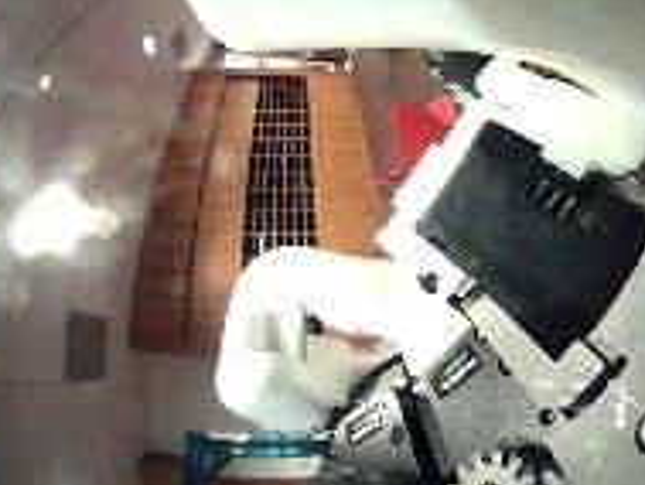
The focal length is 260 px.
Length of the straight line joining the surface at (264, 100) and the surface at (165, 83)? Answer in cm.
165.3cm
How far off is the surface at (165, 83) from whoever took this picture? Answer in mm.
2887mm
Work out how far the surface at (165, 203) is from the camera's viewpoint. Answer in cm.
304.9cm
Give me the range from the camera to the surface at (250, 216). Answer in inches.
130.2in
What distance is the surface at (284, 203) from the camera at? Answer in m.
3.446m
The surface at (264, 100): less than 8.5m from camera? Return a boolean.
True
